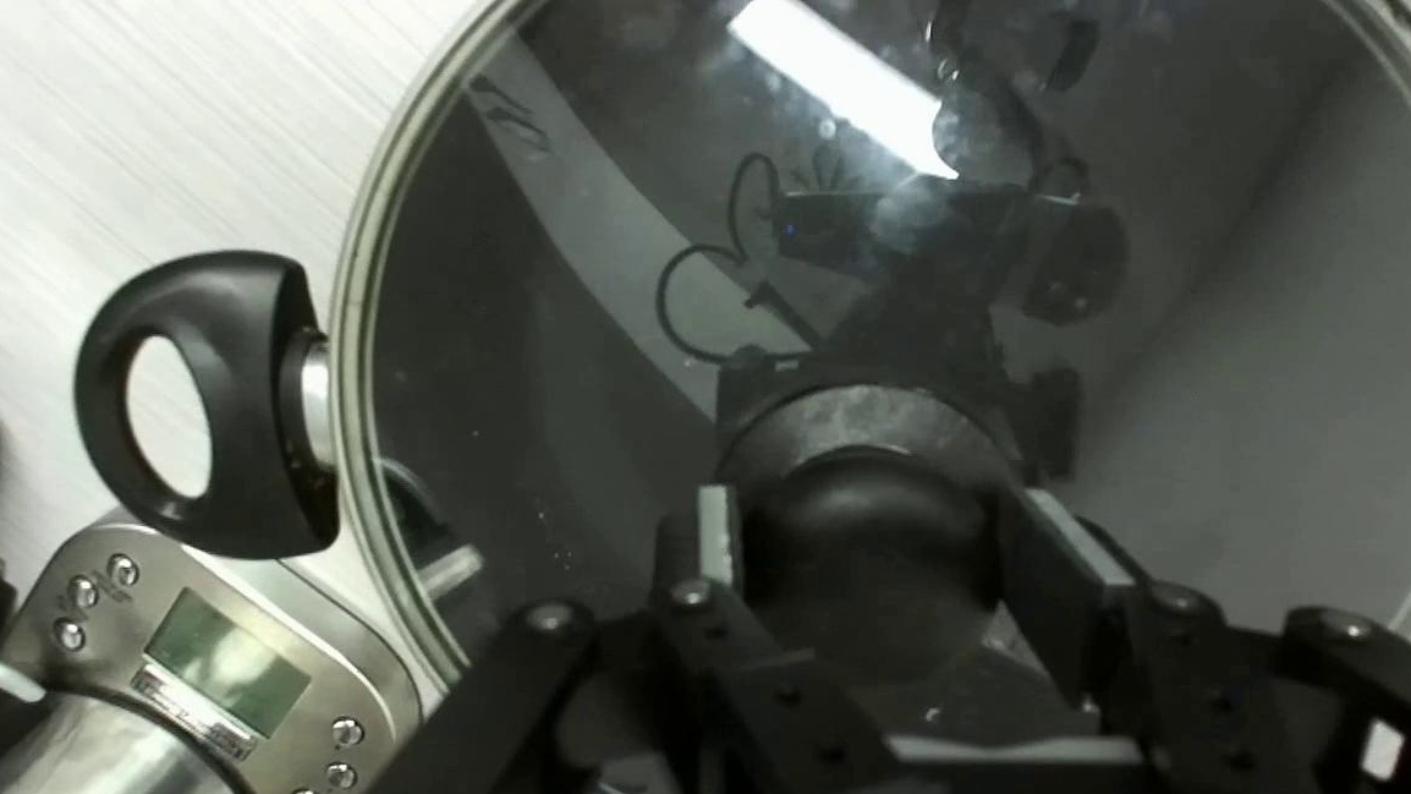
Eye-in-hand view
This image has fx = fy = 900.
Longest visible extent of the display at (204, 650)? about 6.1 centimeters
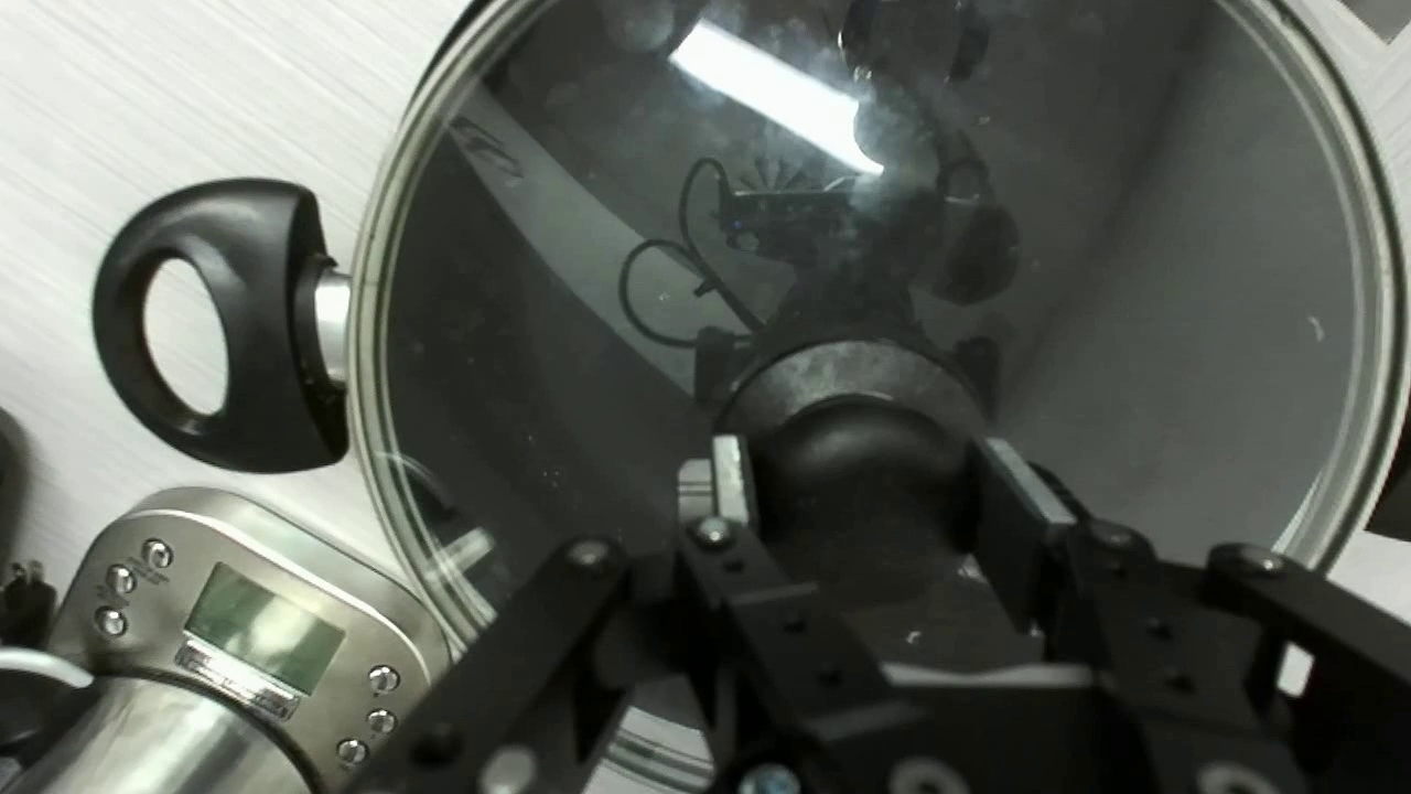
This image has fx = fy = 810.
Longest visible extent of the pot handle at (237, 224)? about 7.8 centimeters
